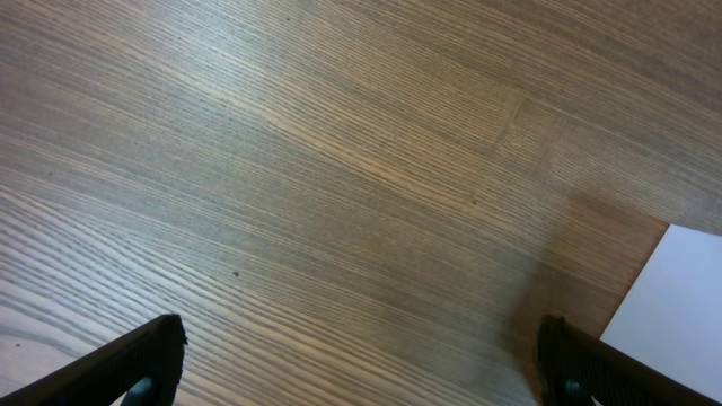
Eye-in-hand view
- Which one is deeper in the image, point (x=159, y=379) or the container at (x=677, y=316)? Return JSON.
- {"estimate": "container at (x=677, y=316)"}
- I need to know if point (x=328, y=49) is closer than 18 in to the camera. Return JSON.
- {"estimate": true}
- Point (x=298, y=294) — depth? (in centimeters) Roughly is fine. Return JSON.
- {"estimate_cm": 28}
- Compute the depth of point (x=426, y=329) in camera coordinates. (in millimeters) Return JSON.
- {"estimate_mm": 290}
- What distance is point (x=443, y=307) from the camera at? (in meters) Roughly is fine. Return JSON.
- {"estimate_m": 0.29}
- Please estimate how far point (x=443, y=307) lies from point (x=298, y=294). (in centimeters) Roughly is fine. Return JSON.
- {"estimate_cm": 11}
